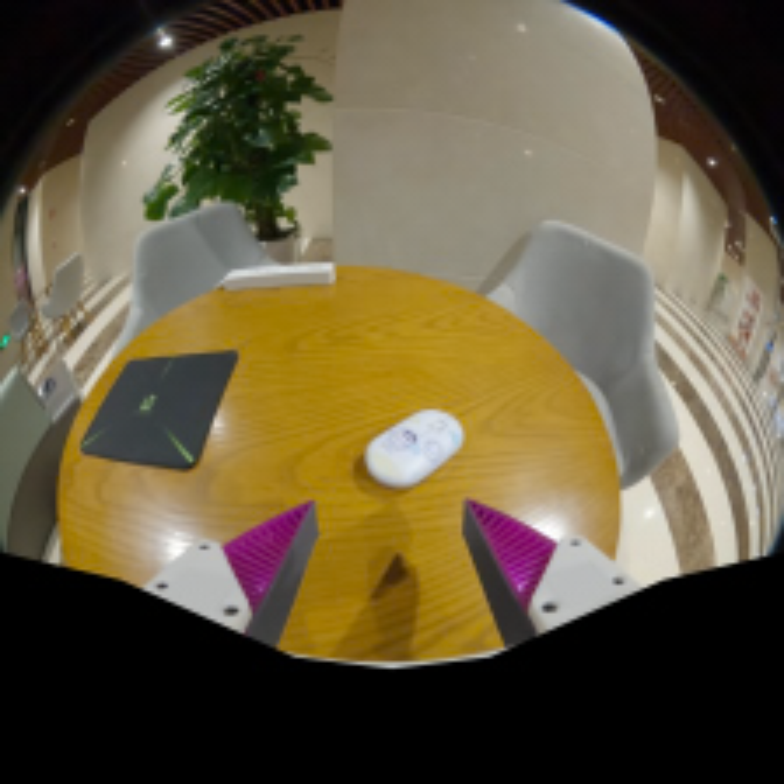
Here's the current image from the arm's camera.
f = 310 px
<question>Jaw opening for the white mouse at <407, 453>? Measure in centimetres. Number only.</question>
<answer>5.0</answer>
